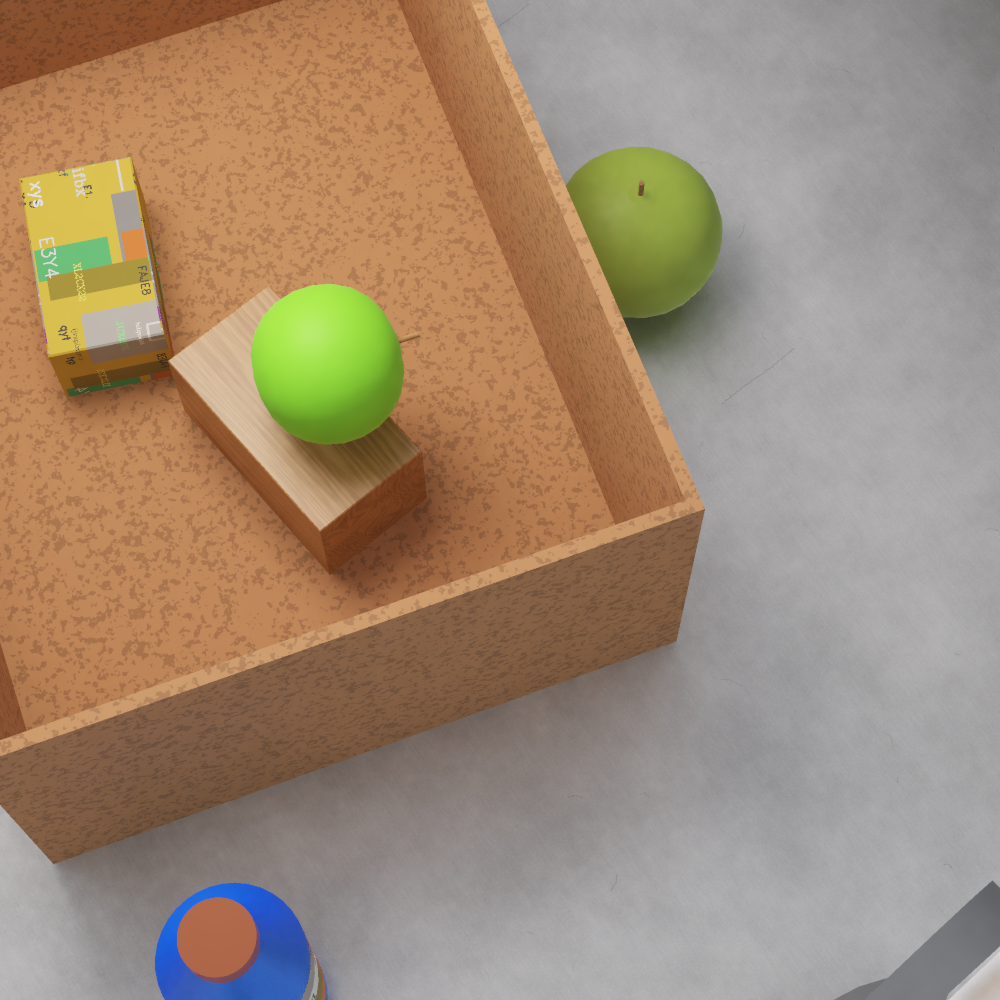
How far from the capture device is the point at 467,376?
1086 mm

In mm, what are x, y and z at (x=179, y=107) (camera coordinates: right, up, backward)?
(-163, 200, -1142)

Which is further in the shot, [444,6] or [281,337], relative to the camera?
[444,6]

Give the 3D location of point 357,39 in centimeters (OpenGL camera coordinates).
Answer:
(-7.3, 23.7, -115.6)

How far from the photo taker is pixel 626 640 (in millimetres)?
1008

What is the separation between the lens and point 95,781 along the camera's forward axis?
91.6 centimetres

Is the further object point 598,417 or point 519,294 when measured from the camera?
point 519,294

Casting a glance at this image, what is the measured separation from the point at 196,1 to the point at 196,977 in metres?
0.521

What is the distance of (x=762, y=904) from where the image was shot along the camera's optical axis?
0.994 metres

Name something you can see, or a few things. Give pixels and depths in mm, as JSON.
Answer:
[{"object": "bottle", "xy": [236, 949], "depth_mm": 839}]

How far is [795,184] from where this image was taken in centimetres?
112.6

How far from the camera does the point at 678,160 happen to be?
1059 mm

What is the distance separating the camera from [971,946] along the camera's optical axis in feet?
2.503

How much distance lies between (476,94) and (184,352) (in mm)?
179

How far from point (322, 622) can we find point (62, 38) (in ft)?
1.086

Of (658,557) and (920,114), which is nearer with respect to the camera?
(658,557)

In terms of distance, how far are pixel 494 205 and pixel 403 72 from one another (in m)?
0.109

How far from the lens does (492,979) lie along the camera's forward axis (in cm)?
98.3
